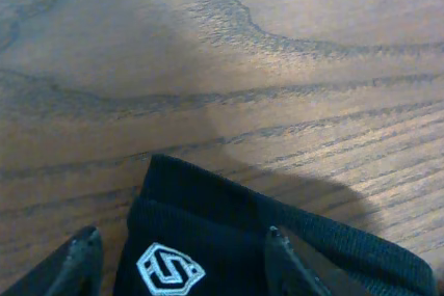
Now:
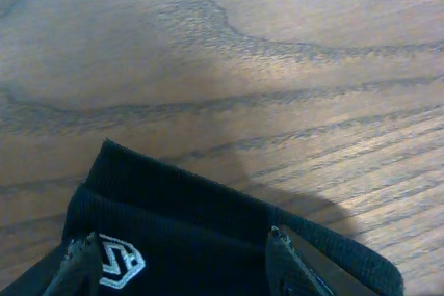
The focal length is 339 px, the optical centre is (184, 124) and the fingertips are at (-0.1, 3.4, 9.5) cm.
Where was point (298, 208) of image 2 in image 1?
[313, 190]
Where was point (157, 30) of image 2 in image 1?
[188, 26]
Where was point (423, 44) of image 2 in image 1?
[427, 44]
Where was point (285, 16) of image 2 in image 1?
[304, 15]
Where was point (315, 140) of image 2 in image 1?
[329, 130]
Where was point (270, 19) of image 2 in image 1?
[290, 18]
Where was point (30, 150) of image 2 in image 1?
[74, 134]
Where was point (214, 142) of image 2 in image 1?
[239, 130]
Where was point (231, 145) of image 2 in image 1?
[254, 133]
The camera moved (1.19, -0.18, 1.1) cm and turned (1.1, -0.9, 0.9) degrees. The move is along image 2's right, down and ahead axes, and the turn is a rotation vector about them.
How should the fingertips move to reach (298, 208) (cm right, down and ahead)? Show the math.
Same point in image 1: (313, 190)
Lens distortion: small
With the camera's turn undone = (313, 190) rotated by (-1.1, 0.9, -0.9) degrees = (321, 195)
Shift in x = 321 − 298 = 23 px
Pixels from centre = 321 − 184 = 137 px
Depth = (focal length × move right − pixels from centre × move ahead) ÷ shift = (339 × 1.19 − 137 × 1.1) ÷ 23 = (403.41 − 150.7) ÷ 23 = 252.71 ÷ 23 = 11.0 cm
Right of the camera = (x − centre x) × depth ÷ focal length = (298 − 184) × 11.0 ÷ 339 = 3.7 cm
Down from the camera = (y − centre y) × depth ÷ focal length = (208 − 124) × 11.0 ÷ 339 = 2.7 cm
From the fingertips = (right, down, depth) − fingertips = (3.7, 2.7, 11.0) − (-0.1, 3.4, 9.5) = (3.8, -0.7, 1.5) cm
Between the fingers? no
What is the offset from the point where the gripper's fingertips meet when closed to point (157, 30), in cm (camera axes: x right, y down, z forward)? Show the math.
Same point in image 1: (188, 26)
Lens distortion: small
With the camera's turn undone = (188, 26) rotated by (-1.1, 0.9, -0.9) degrees = (192, 33)
Shift in x = 192 − 157 = 35 px
Pixels from centre = 192 − 184 = 8 px
Depth = (focal length × move right − pixels from centre × move ahead) ÷ shift = (339 × 1.19 − 8 × 1.1) ÷ 35 = (403.41 − 8.8) ÷ 35 = 394.61 ÷ 35 = 11.3 cm
Right of the camera = (x − centre x) × depth ÷ focal length = (157 − 184) × 11.3 ÷ 339 = -0.9 cm
Down from the camera = (y − centre y) × depth ÷ focal length = (30 − 124) × 11.3 ÷ 339 = -3.1 cm
From the fingertips = (right, down, depth) − fingertips = (-0.9, -3.1, 11.3) − (-0.1, 3.4, 9.5) = (-0.8, -6.5, 1.8) cm
Between the fingers? no
